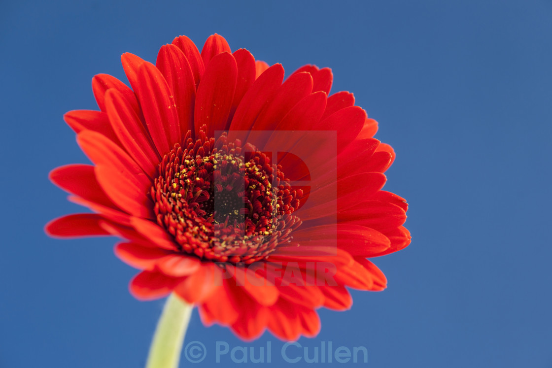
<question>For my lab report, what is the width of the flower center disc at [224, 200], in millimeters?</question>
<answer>35 millimeters.</answer>
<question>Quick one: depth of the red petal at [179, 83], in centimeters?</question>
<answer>11.6 centimeters.</answer>
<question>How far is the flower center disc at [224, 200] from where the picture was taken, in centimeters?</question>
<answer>13.4 centimeters.</answer>
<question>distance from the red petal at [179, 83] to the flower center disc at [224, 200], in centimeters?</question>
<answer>3.3 centimeters.</answer>
